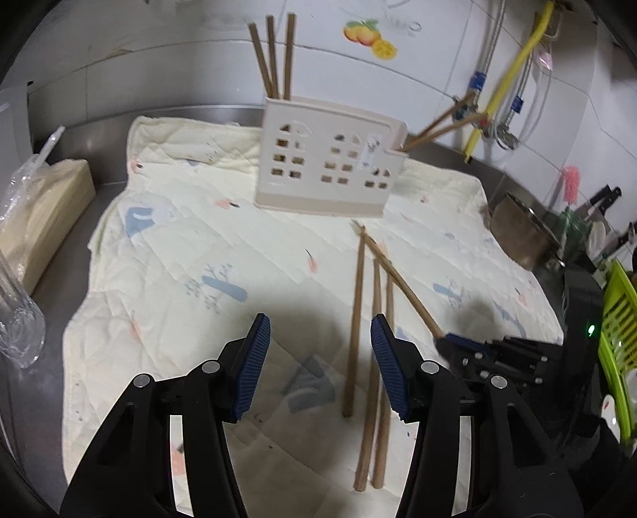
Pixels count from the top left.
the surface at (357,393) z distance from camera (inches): 6.7
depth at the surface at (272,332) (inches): 7.6
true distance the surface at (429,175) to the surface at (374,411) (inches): 17.9
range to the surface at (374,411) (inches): 6.2
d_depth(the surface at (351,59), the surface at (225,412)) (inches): 9.4
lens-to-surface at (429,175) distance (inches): 17.9
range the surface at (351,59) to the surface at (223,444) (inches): 17.8
